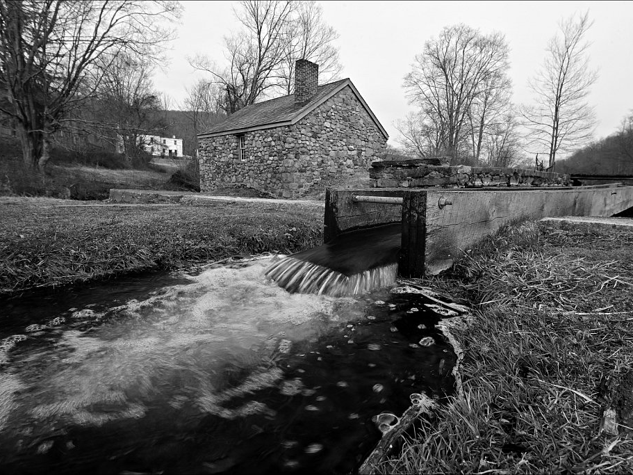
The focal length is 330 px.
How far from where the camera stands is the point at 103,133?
60.2 ft

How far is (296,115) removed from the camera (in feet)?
42.7

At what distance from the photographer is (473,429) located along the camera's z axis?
1.29 meters

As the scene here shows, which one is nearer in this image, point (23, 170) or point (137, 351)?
point (137, 351)

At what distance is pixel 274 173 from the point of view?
1397cm

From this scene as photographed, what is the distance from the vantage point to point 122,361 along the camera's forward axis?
86.0 inches

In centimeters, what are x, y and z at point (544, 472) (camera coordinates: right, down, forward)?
(74, 76, 104)

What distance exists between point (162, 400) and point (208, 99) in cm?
3831

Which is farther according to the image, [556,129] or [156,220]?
[556,129]

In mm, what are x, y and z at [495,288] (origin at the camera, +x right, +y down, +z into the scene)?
(1547, 443, 2784)

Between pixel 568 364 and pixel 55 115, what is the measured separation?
73.3ft

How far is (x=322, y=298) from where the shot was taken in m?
3.25

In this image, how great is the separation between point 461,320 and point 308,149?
12.1 m

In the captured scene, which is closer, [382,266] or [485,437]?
[485,437]

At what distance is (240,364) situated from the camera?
2.18 metres

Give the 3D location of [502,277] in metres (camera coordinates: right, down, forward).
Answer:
(1.67, 0.36, 2.90)

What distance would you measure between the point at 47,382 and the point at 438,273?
329 centimetres

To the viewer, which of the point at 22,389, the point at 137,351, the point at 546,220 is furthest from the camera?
the point at 546,220

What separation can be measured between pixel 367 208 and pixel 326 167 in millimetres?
9940

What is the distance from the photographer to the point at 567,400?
1.32m

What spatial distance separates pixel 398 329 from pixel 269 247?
9.64 ft

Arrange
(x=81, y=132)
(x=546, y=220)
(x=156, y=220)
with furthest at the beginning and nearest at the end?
1. (x=81, y=132)
2. (x=156, y=220)
3. (x=546, y=220)

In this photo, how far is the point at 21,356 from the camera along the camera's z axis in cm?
222
